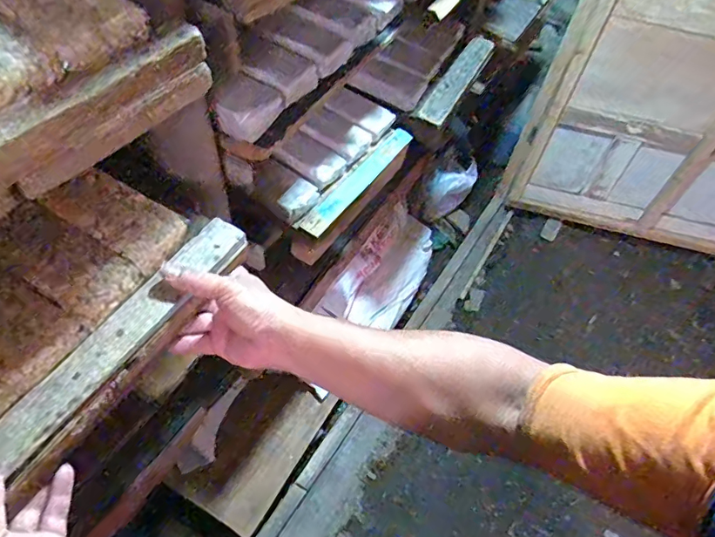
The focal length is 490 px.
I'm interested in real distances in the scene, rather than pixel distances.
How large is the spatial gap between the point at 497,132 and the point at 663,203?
0.683 m

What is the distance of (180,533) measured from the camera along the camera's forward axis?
1.180 metres

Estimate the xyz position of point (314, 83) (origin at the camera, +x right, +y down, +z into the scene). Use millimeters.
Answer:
(-55, -240, 638)

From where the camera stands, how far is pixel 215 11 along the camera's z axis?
1.494 ft

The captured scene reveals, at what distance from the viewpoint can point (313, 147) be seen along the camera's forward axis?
801 mm

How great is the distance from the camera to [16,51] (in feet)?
0.920

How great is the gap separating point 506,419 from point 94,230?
394mm

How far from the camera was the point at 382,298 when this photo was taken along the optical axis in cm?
153.7

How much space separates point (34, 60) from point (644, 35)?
1.488 m

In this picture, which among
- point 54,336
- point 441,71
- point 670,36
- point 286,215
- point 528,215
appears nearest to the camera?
point 54,336

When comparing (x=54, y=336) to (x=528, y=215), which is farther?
(x=528, y=215)

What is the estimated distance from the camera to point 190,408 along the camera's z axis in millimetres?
1247

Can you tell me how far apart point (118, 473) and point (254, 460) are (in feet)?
1.045

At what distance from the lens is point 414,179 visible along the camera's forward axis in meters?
1.534

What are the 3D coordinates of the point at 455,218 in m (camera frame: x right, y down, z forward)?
(0.357, -0.182, 1.786)

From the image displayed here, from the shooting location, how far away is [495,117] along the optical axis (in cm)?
154.8

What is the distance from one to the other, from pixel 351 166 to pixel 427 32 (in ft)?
0.983

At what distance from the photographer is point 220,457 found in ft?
4.095

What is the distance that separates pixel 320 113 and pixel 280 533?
3.376ft

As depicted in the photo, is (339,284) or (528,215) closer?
(339,284)

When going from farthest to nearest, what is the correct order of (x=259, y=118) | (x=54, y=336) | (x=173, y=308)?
(x=259, y=118) > (x=173, y=308) > (x=54, y=336)

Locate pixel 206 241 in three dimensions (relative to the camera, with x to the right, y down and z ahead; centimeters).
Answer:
(-14.9, -2.7, 48.7)

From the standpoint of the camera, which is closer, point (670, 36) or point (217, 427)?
point (217, 427)
